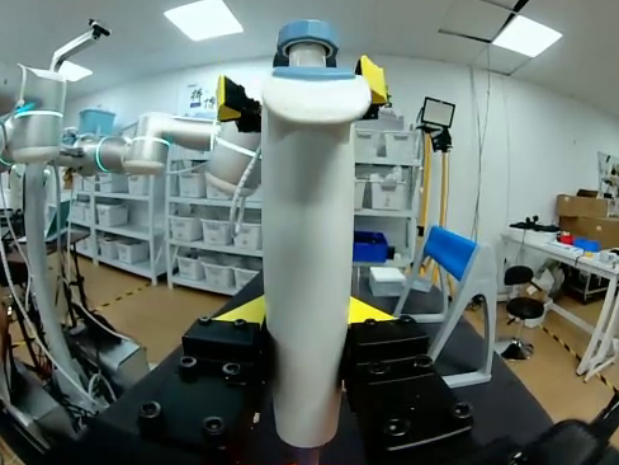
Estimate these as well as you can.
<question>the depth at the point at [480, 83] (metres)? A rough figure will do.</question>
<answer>2.2 m</answer>
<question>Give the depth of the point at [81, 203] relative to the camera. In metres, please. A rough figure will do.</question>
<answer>2.7 m</answer>
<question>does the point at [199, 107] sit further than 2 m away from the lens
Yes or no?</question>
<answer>Yes</answer>
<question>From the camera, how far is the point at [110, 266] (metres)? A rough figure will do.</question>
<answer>2.8 m</answer>
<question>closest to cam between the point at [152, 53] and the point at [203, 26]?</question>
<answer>The point at [203, 26]</answer>
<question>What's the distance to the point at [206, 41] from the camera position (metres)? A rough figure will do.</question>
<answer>2.1 m</answer>
